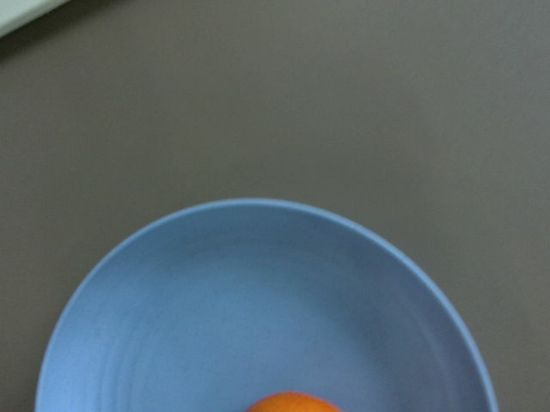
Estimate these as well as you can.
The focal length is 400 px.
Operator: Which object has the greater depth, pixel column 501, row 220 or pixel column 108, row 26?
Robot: pixel column 108, row 26
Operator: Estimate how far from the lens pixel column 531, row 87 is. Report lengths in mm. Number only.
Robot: 195
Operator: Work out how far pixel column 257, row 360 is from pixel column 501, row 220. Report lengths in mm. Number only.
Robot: 143
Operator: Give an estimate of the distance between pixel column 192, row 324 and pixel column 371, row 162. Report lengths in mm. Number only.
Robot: 131
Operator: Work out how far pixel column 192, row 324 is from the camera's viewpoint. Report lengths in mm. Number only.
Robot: 220
